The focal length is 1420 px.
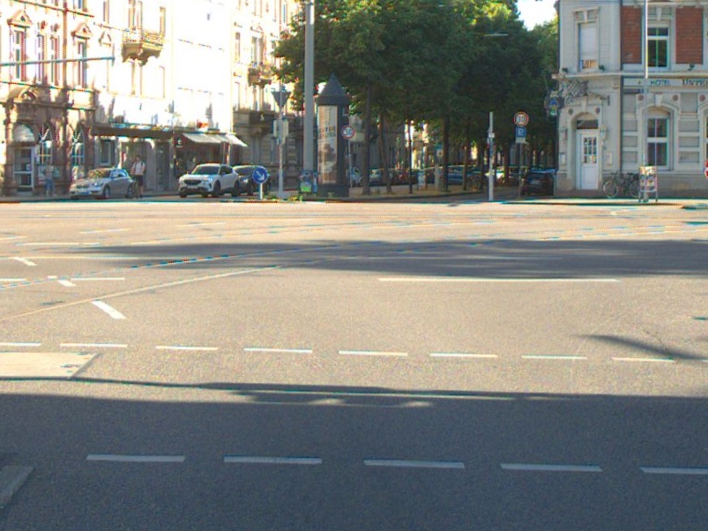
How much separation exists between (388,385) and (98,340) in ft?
8.83

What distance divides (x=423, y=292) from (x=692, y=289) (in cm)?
315

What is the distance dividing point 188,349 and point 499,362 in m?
2.30

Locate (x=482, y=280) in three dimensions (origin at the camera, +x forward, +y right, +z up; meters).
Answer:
(16.83, 1.51, -0.16)

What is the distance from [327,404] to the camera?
8.58m

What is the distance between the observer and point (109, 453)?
7260mm

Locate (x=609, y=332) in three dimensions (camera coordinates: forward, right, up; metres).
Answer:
(12.30, 2.18, -0.54)

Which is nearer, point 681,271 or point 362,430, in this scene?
point 362,430

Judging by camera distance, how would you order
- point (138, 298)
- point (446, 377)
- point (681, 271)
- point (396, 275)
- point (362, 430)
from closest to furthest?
point (362, 430)
point (446, 377)
point (138, 298)
point (396, 275)
point (681, 271)

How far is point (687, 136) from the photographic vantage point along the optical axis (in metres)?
58.0

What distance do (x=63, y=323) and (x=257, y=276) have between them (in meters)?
4.93

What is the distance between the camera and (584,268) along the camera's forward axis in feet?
61.0

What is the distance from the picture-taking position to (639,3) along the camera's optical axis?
57.3 metres

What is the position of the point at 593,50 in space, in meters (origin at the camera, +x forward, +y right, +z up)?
(58.72, 9.93, 8.47)

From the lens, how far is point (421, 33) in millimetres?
68837

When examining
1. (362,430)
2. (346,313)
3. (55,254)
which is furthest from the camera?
(55,254)

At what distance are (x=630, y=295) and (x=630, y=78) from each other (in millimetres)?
43777

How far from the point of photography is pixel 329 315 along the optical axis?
13043 mm

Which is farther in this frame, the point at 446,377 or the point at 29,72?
the point at 29,72

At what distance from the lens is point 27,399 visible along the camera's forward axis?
840 centimetres

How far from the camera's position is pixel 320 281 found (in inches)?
641

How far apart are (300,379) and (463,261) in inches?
395

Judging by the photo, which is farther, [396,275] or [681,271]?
[681,271]
